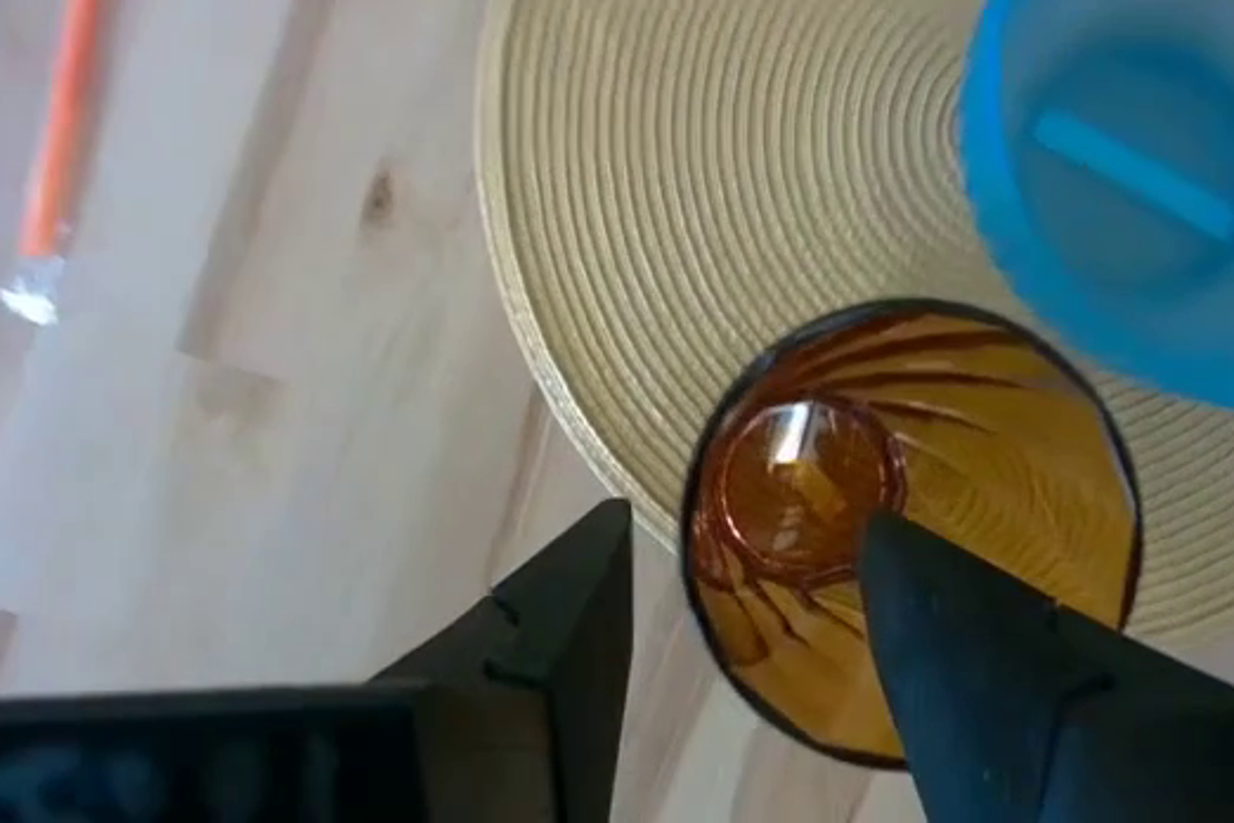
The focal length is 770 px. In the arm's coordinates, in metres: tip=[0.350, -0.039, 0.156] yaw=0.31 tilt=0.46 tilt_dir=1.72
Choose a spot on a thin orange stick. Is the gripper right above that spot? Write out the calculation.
Thin orange stick: pixel (53, 183)
Going straight down, the gripper lands at: (725, 524)
Offset right in the picture ≈ -0.205 m
Offset up in the picture ≈ 0.104 m
Picture right, in the arm's axes = (cos(yaw), sin(yaw)) = (cos(0.31), sin(0.31)) = (0.952, 0.305)
Picture up, in the arm's axes = (-sin(yaw), cos(yaw)) = (-0.305, 0.952)
Move = offset right · picture right + offset up · picture up = -0.205 · (0.952, 0.305) + 0.104 · (-0.305, 0.952) = (-0.227, 0.036) m
Target = tip + move = (0.350, -0.039) + (-0.227, 0.036) = (0.123, -0.003) m
Length of the move = √((-0.227)² + 0.036²) = 0.230 m
Lined up (within 0.02 m)? 0.230 ≥ 0.02, so no
